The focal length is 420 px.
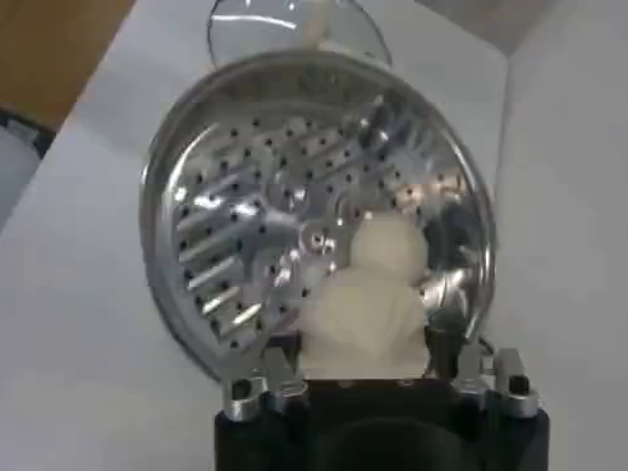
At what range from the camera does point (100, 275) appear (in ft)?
1.52

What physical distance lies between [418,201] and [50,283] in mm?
391

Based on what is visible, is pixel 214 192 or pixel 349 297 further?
pixel 214 192

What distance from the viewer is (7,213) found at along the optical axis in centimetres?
89.4

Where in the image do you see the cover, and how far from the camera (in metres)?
(298,23), 0.640 metres

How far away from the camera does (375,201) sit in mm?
416

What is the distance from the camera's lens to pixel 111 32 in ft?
4.29

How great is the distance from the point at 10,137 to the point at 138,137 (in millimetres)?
633

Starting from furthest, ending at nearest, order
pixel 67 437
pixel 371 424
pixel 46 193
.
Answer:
pixel 46 193 → pixel 67 437 → pixel 371 424

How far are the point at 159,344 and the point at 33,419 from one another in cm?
12.5

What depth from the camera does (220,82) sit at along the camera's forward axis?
1.077 ft

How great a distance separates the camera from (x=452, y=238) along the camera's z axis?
38.7 centimetres

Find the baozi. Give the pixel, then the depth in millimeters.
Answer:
[363,323], 196 millimeters

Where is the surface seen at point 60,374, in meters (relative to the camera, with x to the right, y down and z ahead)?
(-0.250, 0.137, 0.428)

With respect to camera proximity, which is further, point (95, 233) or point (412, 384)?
point (95, 233)

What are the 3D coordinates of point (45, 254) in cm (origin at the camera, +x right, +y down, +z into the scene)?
(-28.1, 1.9, 45.7)

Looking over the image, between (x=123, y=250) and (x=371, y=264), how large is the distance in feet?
0.93

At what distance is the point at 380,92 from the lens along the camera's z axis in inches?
15.41

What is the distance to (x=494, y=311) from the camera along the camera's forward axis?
1.850ft
